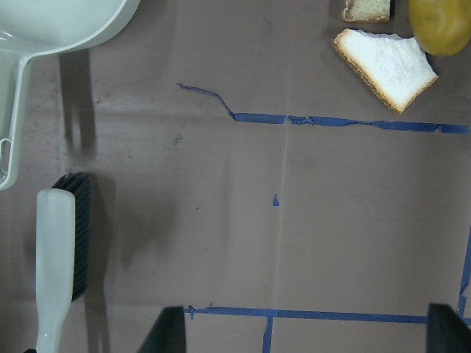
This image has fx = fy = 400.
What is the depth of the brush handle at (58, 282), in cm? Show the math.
True size ≈ 3.8 cm
Edges: (36, 282), (71, 283)
Size in pixels = sqrt((71 - 36)^2 + (283 - 282)^2) = 35 px
Depth = focal length * true size / size in pixels = 400 * 3.8 / 35 = 43.4 cm
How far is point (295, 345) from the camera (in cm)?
50.3
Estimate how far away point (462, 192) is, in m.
0.469
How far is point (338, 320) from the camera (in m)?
0.498
